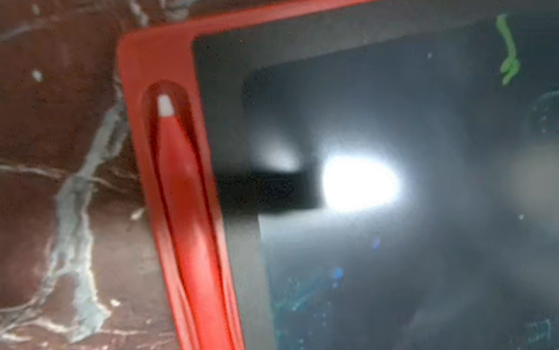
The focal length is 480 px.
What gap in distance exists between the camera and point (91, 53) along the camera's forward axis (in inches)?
3.79

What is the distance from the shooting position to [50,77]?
0.314 ft

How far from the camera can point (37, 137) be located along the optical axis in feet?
0.326

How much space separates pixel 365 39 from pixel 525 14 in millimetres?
45

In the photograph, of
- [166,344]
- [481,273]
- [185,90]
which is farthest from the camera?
[481,273]

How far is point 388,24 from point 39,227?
9.0cm

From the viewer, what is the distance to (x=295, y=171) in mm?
119

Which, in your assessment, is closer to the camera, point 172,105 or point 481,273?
point 172,105

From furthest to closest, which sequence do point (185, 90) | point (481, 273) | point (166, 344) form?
point (481, 273) > point (166, 344) > point (185, 90)

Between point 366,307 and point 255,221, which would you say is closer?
point 255,221

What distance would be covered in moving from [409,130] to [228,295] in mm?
61

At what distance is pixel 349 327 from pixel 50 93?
0.102 metres

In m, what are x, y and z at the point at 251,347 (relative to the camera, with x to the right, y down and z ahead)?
(-0.008, 0.044, 0.137)

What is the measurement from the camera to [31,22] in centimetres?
9.1

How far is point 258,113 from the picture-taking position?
0.110m

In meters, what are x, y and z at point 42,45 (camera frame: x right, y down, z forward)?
(-0.046, -0.024, 0.093)

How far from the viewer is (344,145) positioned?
0.397 feet

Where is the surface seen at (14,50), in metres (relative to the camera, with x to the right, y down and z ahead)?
(-0.051, -0.023, 0.092)

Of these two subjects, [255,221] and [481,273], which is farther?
[481,273]

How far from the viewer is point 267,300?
0.434 ft

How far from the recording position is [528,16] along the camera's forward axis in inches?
4.88

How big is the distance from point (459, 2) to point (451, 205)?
0.176ft

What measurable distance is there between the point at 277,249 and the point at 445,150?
52 millimetres
